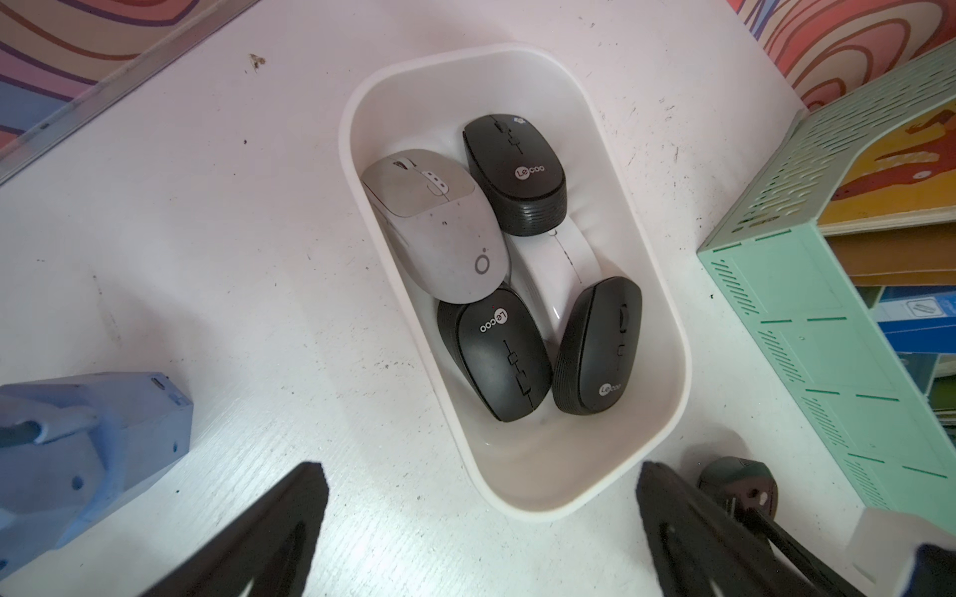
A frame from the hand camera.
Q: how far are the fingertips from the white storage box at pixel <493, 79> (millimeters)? Approx. 225 mm
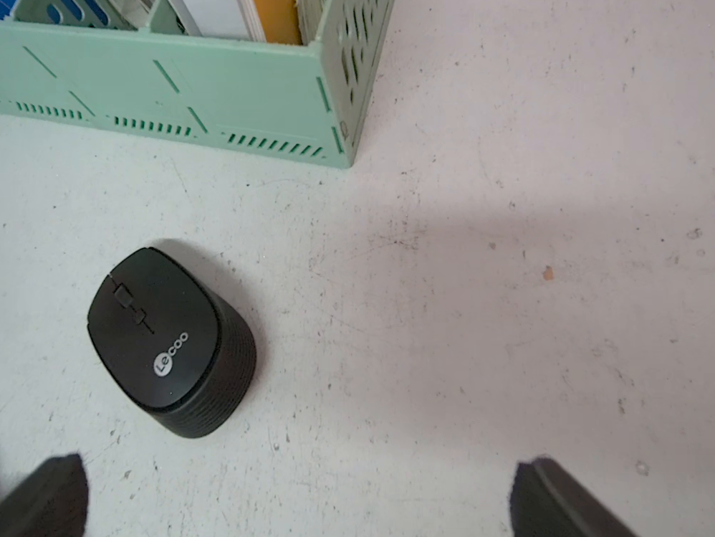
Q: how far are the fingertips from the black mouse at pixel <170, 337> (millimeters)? Approx. 141 mm
